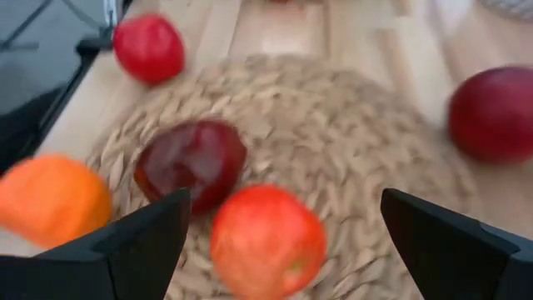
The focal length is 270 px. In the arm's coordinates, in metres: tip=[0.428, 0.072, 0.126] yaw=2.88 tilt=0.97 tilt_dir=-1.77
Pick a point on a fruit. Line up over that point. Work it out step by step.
Fruit: at (269, 233)
Where the gripper would land: (292, 237)
Gap right in the image ≈ -0.013 m
Gap up in the image ≈ 0.002 m
Image right, in the arm's axes = (cos(yaw), sin(yaw)) = (cos(2.88), sin(2.88)) = (-0.966, 0.259)
Image up, in the arm's axes = (-sin(yaw), cos(yaw)) = (-0.259, -0.966)
Move = gap right × image right + gap up × image up = -0.013 × (-0.966, 0.259) + 0.002 × (-0.259, -0.966) = (0.012, -0.005) m
Target = tip + move = (0.428, 0.072) + (0.012, -0.005) = (0.440, 0.067) m
Distance to move = √(0.012² + (-0.005)²) = 0.013 m
Already lined up (within 0.02 m)? 0.013 < 0.02, so yes
